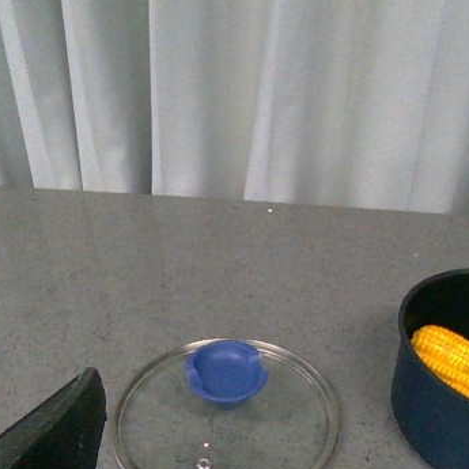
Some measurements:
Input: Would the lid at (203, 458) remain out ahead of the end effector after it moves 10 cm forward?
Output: Yes.
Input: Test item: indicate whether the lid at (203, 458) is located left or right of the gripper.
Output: Left.
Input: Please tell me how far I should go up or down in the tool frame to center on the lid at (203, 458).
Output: Down: 23.0 cm.
